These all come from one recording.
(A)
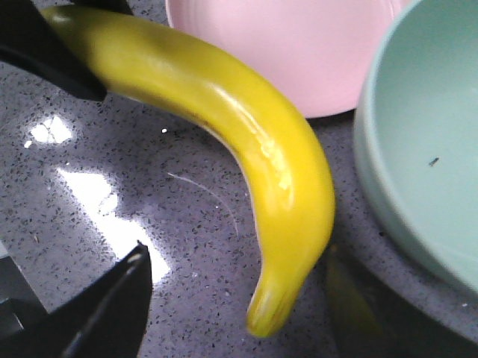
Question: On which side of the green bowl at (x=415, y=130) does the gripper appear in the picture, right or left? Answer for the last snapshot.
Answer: Left.

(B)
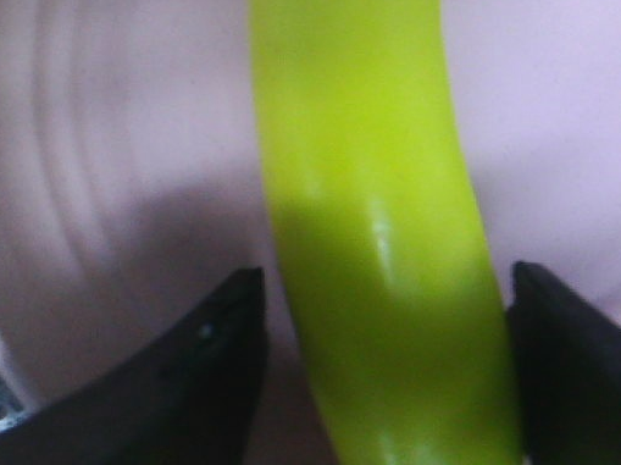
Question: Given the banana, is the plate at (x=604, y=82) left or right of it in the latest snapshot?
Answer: Right.

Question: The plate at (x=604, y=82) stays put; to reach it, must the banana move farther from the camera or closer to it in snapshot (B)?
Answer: Farther.

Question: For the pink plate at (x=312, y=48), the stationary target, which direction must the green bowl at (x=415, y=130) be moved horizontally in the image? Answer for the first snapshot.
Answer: Left.

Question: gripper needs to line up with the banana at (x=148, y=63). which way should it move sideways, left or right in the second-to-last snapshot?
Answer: Left.

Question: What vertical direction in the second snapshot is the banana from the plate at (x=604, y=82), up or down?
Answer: Down.

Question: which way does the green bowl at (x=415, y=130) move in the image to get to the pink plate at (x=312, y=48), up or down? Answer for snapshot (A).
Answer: Up.

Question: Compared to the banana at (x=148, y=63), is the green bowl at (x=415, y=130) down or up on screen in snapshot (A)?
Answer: Down.

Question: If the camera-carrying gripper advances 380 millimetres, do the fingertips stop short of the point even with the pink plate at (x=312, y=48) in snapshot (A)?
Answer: No.

